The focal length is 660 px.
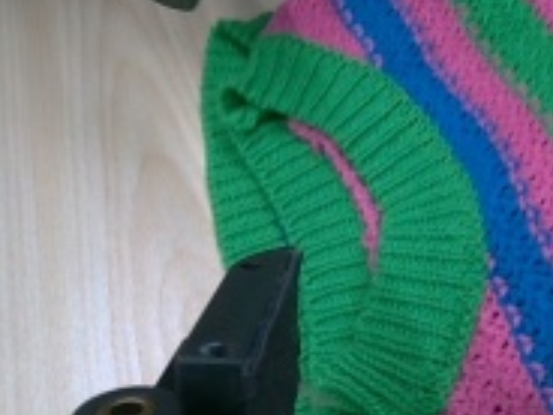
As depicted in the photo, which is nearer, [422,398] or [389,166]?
[422,398]

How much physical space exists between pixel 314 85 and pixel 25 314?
97 millimetres

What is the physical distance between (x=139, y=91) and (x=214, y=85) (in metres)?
0.029

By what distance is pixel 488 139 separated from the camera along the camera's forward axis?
5.94 inches

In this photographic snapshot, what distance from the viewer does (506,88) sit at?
15.9 centimetres

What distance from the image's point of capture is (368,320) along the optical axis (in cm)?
13.7

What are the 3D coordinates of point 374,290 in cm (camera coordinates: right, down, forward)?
(2.2, 1.8, 14.2)

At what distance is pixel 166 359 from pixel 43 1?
6.19 inches

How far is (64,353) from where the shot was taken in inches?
6.66

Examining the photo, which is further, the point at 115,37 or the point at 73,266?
the point at 115,37

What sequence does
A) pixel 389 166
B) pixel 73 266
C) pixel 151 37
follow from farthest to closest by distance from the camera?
pixel 151 37 → pixel 73 266 → pixel 389 166

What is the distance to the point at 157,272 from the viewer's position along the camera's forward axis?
0.576ft

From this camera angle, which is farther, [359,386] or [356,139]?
[356,139]

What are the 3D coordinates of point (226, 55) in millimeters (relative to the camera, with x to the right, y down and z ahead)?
(-14, -46, 205)

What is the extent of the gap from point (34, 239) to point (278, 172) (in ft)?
0.236

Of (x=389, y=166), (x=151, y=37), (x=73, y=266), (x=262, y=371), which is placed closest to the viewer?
(x=262, y=371)

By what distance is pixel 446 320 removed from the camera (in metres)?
0.130

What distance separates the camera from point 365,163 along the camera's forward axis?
16.3 cm

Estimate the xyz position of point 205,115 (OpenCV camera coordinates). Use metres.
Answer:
(-0.020, -0.027, 0.198)

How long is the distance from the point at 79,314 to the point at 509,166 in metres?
0.113

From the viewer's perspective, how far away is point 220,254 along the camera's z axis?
0.173 meters

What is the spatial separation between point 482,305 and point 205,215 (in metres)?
0.082

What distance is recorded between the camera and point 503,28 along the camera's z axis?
0.555 ft
